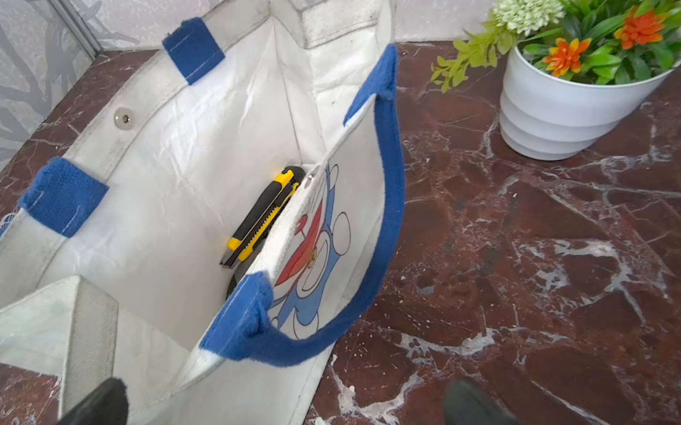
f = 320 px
How far off is the surface at column 54, row 28 from whoever took this picture (cm)? Use a full sentence.
In this image, the depth of the surface at column 54, row 28 is roughly 64.3 cm.
How far off is the surface at column 125, row 245 from whoever took this picture (cm)? Use a full sentence.
In this image, the depth of the surface at column 125, row 245 is roughly 21.3 cm.
How far off is the surface at column 597, row 360 from whoever took this picture (cm)? Use a full sentence.
In this image, the depth of the surface at column 597, row 360 is roughly 32.5 cm.
How far off is the surface at column 520, row 181 from whoever took this picture (cm)? Use a full sentence.
In this image, the depth of the surface at column 520, row 181 is roughly 42.3 cm.
